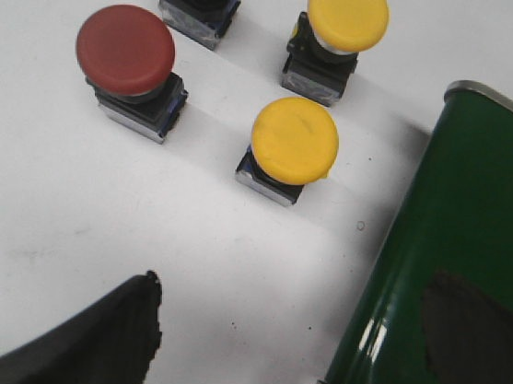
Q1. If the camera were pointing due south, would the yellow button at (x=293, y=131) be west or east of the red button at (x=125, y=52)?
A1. west

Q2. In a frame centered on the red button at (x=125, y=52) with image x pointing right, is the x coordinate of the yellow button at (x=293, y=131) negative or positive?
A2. positive

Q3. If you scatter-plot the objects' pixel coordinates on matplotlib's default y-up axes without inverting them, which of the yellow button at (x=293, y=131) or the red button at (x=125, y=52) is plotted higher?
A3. the yellow button

